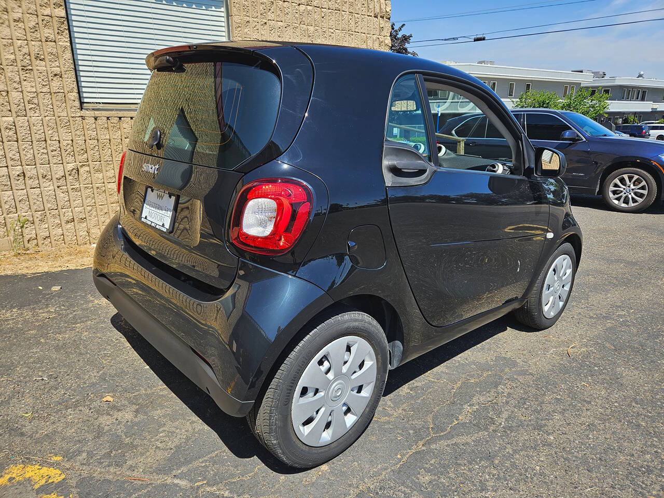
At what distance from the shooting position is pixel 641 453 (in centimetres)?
239

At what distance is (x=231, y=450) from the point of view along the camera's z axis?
231 cm

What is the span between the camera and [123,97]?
5543 mm

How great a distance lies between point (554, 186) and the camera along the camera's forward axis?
345 cm

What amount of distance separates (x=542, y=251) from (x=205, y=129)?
246 cm

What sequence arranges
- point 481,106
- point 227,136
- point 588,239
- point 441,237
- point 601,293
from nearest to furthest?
1. point 227,136
2. point 441,237
3. point 481,106
4. point 601,293
5. point 588,239

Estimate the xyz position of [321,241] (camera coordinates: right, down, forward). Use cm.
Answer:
(-4, -3, 199)

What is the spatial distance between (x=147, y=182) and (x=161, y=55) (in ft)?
2.32

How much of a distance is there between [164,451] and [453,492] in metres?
1.35

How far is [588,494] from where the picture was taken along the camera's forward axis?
2.12m

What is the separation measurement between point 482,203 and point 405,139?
0.65m

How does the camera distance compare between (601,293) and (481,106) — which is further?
(601,293)

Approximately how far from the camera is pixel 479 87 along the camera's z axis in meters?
2.88

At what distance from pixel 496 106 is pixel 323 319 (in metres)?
1.84

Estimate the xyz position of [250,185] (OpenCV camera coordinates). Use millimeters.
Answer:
(-325, -255, 1915)

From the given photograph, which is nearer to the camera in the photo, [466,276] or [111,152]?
[466,276]

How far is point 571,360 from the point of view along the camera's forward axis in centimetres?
332

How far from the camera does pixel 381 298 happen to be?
7.53ft

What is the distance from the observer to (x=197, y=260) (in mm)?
2117

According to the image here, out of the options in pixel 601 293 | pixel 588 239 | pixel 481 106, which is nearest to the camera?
pixel 481 106

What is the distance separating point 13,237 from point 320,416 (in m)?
4.34

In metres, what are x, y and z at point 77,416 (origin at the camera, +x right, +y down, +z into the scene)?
(-1.33, 0.88, 2.50)

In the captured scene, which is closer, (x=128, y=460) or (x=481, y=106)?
(x=128, y=460)
